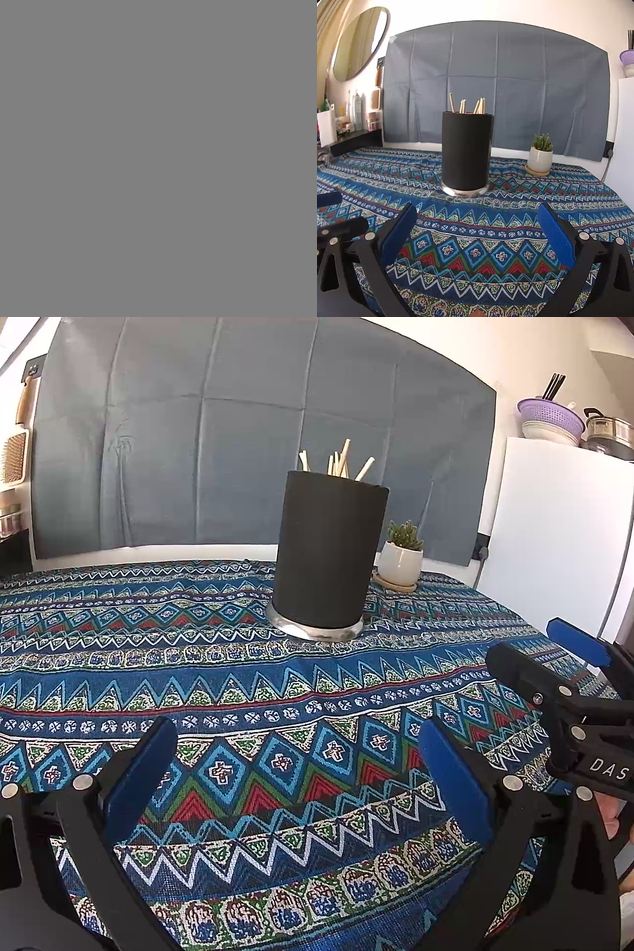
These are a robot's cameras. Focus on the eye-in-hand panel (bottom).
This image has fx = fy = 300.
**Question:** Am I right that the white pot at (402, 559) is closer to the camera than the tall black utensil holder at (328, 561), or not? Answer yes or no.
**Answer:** no

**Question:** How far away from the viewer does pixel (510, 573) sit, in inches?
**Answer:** The camera is separated from pixel (510, 573) by 30.7in.

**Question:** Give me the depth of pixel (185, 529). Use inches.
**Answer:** The camera is separated from pixel (185, 529) by 21.2in.

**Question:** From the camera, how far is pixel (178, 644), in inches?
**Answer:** Pixel (178, 644) has a depth from the camera of 10.2in.

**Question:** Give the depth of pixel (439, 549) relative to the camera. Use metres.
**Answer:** Relative to the camera, pixel (439, 549) sits at a depth of 0.783m.

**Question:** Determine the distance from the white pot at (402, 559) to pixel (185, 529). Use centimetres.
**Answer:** The white pot at (402, 559) and pixel (185, 529) sit about 42.0cm from each other.

